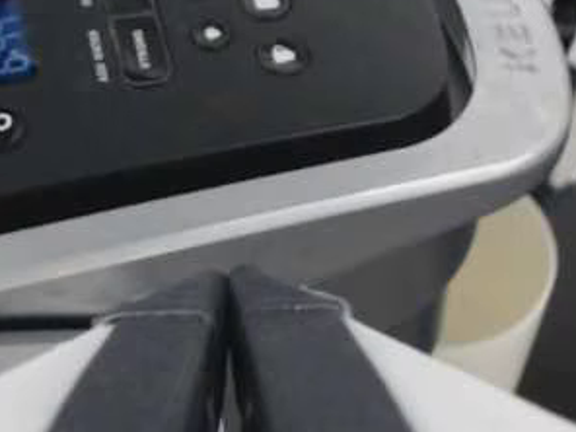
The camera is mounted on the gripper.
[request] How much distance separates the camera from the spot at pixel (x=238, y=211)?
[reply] Looks like 237 millimeters.
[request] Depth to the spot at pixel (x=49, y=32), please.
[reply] I'd estimate 254 millimeters.
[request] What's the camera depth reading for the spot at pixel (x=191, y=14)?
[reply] Somewhere near 260 millimeters.
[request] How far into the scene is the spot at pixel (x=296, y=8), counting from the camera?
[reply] About 263 millimeters.
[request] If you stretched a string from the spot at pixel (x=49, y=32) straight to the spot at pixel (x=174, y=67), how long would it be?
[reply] Around 27 millimeters, point to point.
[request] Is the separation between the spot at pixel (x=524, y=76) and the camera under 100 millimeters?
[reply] No
